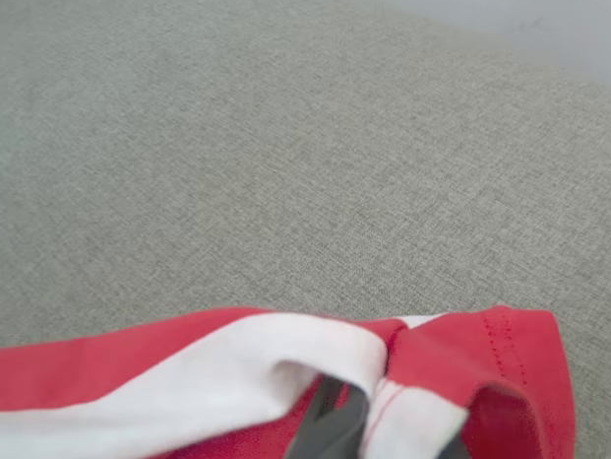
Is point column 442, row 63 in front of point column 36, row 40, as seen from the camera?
yes
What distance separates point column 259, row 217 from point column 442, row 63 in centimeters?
12.3 centimeters or so.
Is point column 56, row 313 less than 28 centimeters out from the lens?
yes
